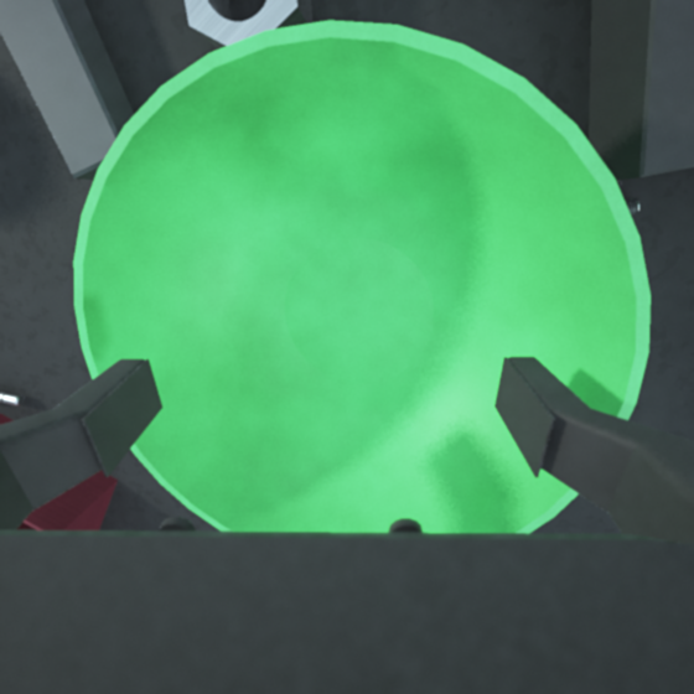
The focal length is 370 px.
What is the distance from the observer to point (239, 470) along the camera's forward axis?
16.2cm

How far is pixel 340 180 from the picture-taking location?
13.9cm

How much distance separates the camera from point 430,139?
4.45 inches

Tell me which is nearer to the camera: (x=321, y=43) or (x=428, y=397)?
(x=321, y=43)

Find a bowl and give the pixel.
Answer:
(356, 280)

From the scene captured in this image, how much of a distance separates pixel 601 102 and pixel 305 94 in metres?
0.098

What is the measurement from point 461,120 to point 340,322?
0.094m

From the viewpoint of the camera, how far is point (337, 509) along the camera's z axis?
16.1 centimetres

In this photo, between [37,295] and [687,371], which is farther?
[37,295]

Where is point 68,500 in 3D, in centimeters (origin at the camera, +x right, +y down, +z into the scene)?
(-16.5, 9.1, 21.8)

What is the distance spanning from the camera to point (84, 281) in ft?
0.383

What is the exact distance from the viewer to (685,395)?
16.0 cm

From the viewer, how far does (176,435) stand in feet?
0.498

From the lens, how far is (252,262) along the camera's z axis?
161 millimetres

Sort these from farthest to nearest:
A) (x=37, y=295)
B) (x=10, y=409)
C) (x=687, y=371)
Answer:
(x=10, y=409), (x=37, y=295), (x=687, y=371)

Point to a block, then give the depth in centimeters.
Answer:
(67,77), 14.0 centimeters

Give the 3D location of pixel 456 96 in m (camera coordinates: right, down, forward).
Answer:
(0.027, -0.063, 0.092)

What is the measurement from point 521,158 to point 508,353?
72 millimetres

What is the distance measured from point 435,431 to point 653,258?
11.0 centimetres
